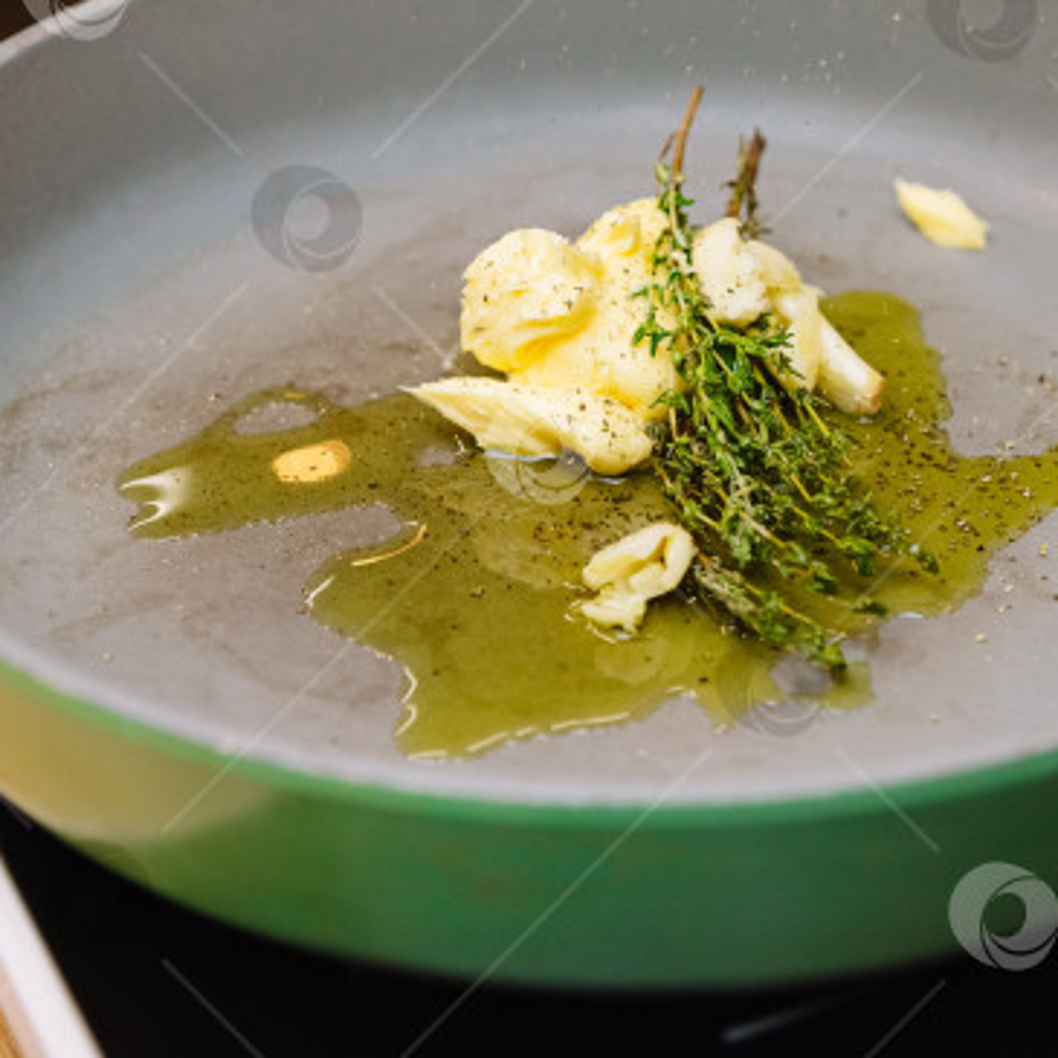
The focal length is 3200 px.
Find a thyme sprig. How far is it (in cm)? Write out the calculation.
Location: (752, 450)
Edges: (688, 102), (833, 671)
Size in pixels = √((833 - 688)² + (671 - 102)²) = 587 px
Real size ≈ 9.6 cm
Depth = focal length · real size / size in pixels = 3200 · 9.6 / 587 = 52.3 cm
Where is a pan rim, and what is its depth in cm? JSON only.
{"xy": [555, 798], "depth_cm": 41.5}
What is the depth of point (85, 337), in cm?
57.2
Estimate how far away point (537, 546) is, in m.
0.519
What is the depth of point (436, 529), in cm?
52.3
